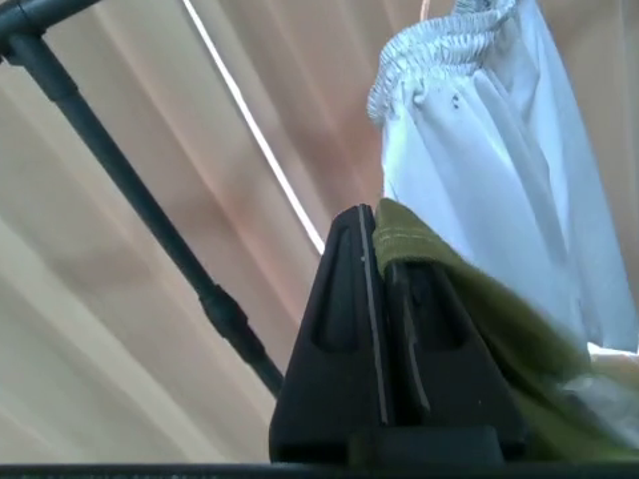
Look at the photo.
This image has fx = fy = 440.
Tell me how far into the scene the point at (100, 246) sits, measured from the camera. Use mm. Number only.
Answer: 675
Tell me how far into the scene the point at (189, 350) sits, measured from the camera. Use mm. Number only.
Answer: 784
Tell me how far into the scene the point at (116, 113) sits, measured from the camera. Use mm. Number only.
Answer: 595
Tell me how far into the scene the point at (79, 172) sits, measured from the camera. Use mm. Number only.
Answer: 622
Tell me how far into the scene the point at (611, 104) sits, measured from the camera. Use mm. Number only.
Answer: 687
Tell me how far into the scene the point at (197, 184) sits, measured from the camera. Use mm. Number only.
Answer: 658
